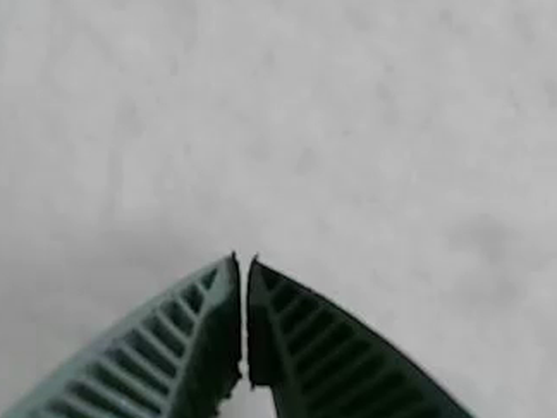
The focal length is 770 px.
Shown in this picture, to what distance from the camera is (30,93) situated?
0.20 metres

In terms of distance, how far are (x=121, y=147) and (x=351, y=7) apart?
69mm

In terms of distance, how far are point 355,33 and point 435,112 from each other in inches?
1.13

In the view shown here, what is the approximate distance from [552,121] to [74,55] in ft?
0.40

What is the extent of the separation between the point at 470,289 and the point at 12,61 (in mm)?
130

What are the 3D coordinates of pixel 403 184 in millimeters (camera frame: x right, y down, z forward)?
(31, -6, 191)

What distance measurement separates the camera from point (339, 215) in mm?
192

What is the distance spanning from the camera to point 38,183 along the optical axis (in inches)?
7.80

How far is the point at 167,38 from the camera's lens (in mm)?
199

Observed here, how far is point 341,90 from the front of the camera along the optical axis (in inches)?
7.62

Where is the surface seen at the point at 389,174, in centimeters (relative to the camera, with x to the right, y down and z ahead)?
(2.7, -0.8, 19.1)

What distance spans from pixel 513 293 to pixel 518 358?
0.01 metres

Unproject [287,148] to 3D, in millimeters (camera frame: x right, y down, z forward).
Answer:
(2, -15, 194)

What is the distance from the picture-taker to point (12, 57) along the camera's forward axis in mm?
202

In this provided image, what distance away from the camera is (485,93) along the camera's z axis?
0.626ft

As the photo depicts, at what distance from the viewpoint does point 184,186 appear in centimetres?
19.5

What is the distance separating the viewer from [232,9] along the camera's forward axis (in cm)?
19.7

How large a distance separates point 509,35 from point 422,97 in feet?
0.09
